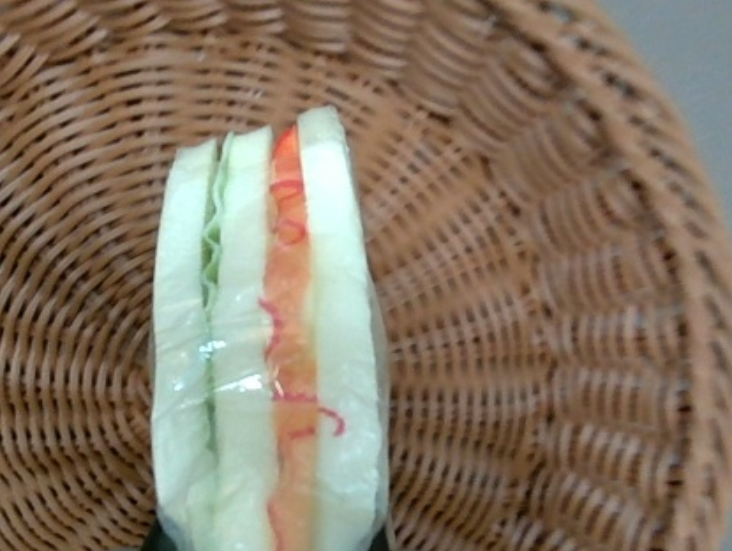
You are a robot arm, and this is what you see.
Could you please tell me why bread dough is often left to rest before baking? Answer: Resting gives the yeast time to produce gas, which makes the dough rise and the bread lighter.
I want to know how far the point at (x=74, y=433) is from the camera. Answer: The photo places the point at (x=74, y=433) at a depth of 8.5 in.
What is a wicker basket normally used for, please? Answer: It is normally used for holding, storing or carrying things such as food or household items.
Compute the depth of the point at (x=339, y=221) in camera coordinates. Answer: The range from the camera to the point at (x=339, y=221) is 5.9 in.
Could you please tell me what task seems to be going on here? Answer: A gripper seems to be picking up or putting down a wrapped item at a woven container.
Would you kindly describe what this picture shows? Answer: The picture shows a plastic-wrapped sandwich with white bread and green and orange-red fillings, seen from above against a round brown wicker basket.
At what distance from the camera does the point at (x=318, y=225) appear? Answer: From the viewpoint of this photo, the point at (x=318, y=225) is 5.9 in away.
